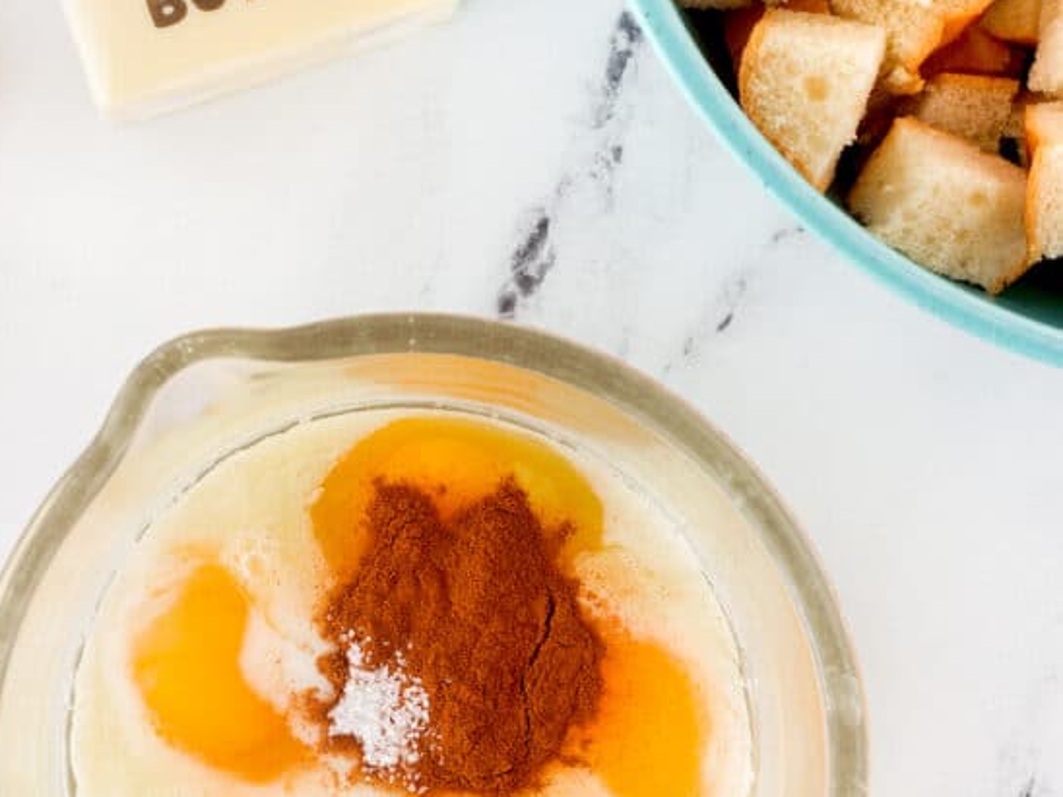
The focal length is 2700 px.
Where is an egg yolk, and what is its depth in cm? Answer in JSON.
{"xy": [450, 479], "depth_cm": 55.7}
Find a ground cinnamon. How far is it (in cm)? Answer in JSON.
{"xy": [470, 637], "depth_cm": 53.4}
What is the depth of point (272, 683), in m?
0.554
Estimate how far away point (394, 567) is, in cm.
54.3
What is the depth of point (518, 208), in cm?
59.5
